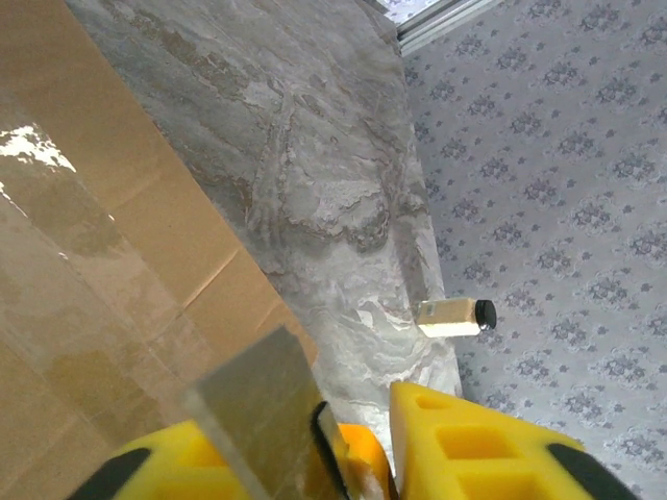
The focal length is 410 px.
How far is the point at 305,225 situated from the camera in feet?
1.539

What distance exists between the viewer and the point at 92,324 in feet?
0.444

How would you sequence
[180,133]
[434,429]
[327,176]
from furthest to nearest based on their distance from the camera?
[327,176]
[180,133]
[434,429]

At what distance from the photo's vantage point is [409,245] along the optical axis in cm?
63.5

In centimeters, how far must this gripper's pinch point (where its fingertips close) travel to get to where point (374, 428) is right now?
44.5

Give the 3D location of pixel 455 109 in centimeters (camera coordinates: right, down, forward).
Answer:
(21.8, -26.2, 75.7)

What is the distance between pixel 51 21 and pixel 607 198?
687 mm

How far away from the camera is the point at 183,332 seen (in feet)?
0.527

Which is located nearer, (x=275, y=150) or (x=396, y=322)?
(x=275, y=150)

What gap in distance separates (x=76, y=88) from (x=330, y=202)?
37.3 centimetres

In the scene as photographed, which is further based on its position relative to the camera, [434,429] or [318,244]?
[318,244]

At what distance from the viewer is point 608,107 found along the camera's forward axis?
605 millimetres

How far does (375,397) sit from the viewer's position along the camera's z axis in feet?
1.669

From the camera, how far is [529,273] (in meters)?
0.681

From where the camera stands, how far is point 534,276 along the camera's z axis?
26.68 inches

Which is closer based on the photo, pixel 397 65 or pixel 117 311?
pixel 117 311

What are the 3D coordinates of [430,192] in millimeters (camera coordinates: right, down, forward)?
(179, -113, 793)

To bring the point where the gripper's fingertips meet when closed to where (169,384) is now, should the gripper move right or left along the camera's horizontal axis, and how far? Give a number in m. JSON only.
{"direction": "left", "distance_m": 0.064}

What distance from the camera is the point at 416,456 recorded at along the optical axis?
0.205 feet

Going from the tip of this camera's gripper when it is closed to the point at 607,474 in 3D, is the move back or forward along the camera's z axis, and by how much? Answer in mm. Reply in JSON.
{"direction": "back", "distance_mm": 38}

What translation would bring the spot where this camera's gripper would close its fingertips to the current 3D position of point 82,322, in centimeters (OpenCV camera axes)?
(-8.6, -1.1, 4.0)

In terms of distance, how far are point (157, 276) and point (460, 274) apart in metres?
0.671

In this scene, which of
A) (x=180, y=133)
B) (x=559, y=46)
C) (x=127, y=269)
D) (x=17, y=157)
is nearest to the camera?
(x=17, y=157)

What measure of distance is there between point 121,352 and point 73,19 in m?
0.125

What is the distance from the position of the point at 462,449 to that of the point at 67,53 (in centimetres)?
17.8

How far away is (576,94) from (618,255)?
0.257m

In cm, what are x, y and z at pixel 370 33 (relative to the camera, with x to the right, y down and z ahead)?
(5.2, -35.5, 66.5)
